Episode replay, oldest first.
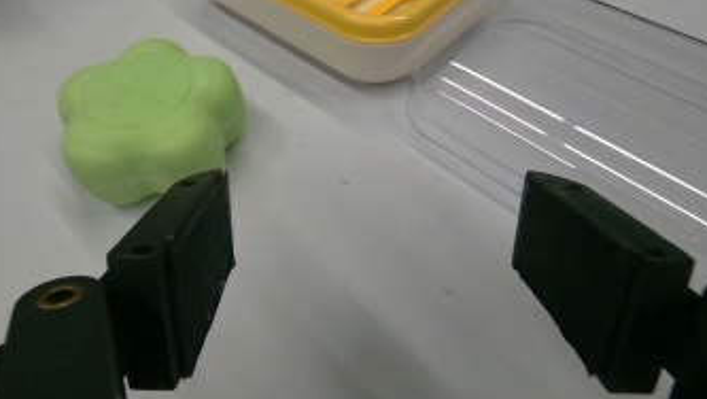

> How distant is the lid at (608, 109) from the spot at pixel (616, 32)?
Straight line: 0.054 metres.
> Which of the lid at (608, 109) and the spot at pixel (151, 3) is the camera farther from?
the spot at pixel (151, 3)
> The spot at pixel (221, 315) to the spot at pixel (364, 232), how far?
Estimated: 0.054 metres.
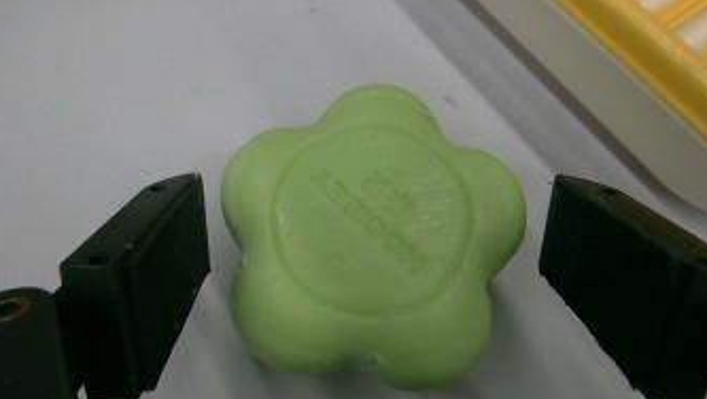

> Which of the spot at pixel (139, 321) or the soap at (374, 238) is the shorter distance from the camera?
The closer one is the spot at pixel (139, 321).
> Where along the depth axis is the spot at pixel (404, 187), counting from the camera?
Close to 0.091 metres.
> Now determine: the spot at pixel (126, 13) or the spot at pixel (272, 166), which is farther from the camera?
The spot at pixel (126, 13) is further away.
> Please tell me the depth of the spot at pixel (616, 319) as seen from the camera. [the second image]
Its depth is about 0.079 metres.
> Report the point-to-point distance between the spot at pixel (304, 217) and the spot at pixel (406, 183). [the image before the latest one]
It comes to 0.040 metres.
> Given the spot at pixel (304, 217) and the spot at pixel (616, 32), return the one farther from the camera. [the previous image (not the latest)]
The spot at pixel (616, 32) sits farther back.
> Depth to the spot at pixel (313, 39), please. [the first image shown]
Looks like 0.191 metres.
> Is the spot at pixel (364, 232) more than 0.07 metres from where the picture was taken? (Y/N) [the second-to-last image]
Y.
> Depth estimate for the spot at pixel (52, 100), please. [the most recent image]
It's roughly 0.136 metres from the lens.
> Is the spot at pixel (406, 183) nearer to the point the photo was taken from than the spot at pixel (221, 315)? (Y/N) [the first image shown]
N.
